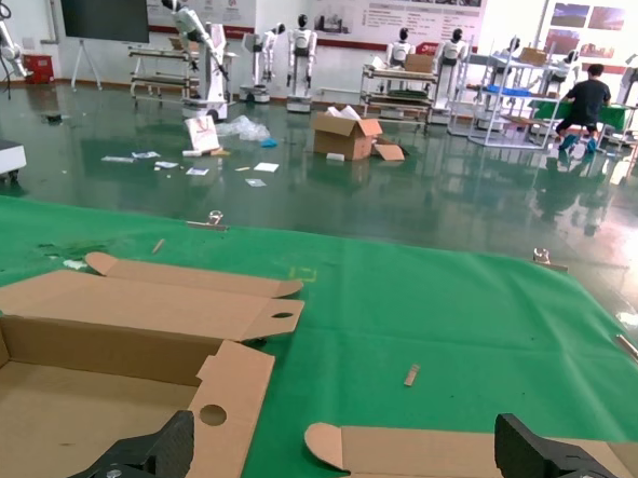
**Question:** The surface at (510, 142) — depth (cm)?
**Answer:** roughly 528.0 cm

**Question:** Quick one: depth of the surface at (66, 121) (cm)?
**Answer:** roughly 465.8 cm

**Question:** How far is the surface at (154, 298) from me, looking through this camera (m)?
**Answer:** roughly 0.498 m

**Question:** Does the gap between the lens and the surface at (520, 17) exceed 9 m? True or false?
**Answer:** false

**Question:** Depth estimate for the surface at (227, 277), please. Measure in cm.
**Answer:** roughly 59.8 cm

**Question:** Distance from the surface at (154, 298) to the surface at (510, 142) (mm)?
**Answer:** roughly 5585 mm

